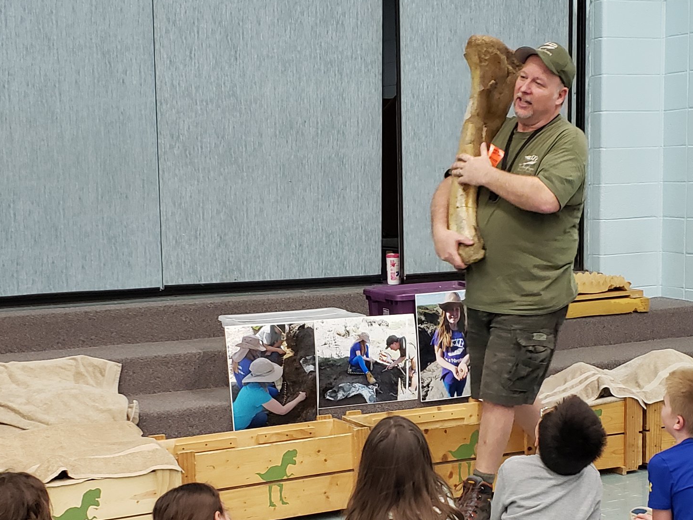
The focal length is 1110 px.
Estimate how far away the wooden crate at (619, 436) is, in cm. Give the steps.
Edges: (617, 398), (617, 473)
Physical size ≈ 32.3 cm
Apparent size = 473 − 398 = 75 px
Distance from the camera = focal length × physical size ÷ apparent size = 1110 × 32.3 ÷ 75 = 478.0 cm
